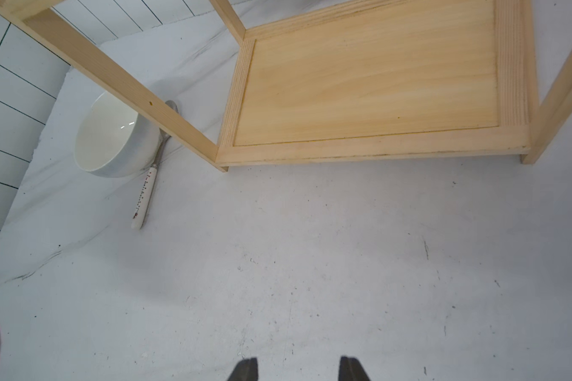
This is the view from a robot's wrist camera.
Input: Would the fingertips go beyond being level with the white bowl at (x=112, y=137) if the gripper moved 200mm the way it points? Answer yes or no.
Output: no
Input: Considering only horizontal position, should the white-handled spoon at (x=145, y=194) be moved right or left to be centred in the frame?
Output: right
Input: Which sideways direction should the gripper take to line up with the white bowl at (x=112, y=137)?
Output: left
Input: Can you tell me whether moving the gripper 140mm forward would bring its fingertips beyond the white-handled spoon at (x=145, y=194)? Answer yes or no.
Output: no
